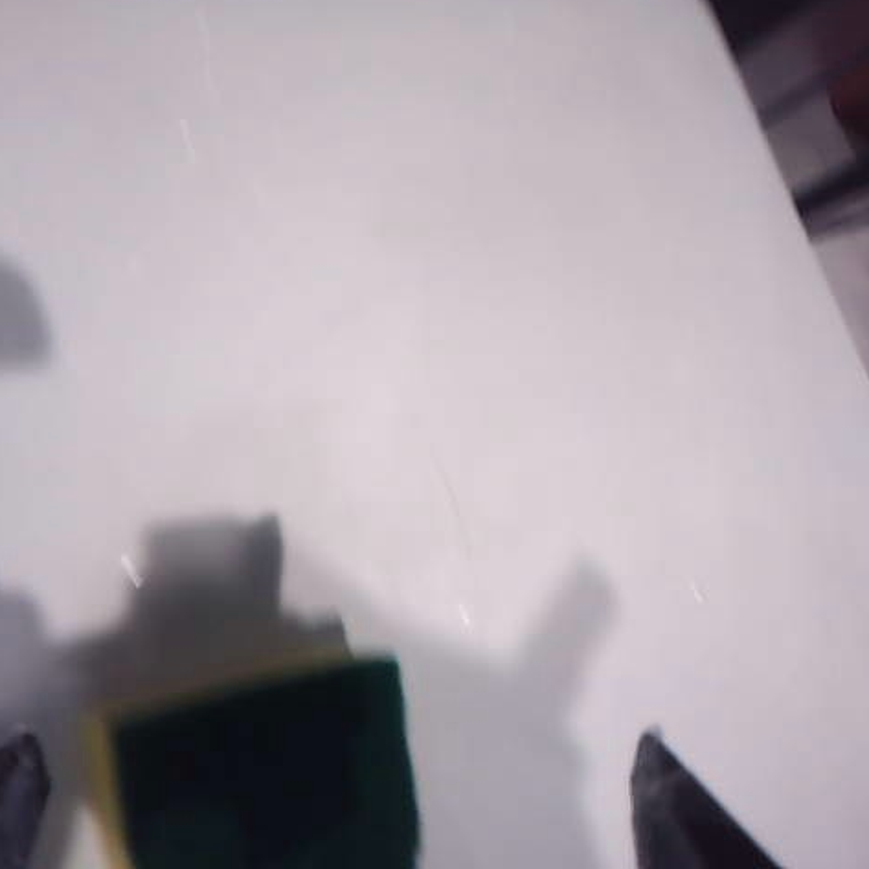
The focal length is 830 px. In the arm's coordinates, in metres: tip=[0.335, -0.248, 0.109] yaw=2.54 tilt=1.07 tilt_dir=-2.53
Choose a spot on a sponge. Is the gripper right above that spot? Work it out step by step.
Sponge: at (263, 778)
Spot straight below the gripper: (120, 791)
Offset right in the picture ≈ 0.029 m
Offset up in the picture ≈ 0.004 m
Picture right, in the arm's axes = (cos(yaw), sin(yaw)) = (cos(2.54), sin(2.54)) = (-0.824, 0.566)
Picture up, in the arm's axes = (-sin(yaw), cos(yaw)) = (-0.566, -0.824)
Move = offset right × picture right + offset up × picture up = 0.029 × (-0.824, 0.566) + 0.004 × (-0.566, -0.824) = (-0.026, 0.013) m
Target = tip + move = (0.335, -0.248) + (-0.026, 0.013) = (0.309, -0.235) m
Length of the move = √((-0.026)² + 0.013²) = 0.029 m
Lined up (within 0.02 m)? 0.029 ≥ 0.02, so no
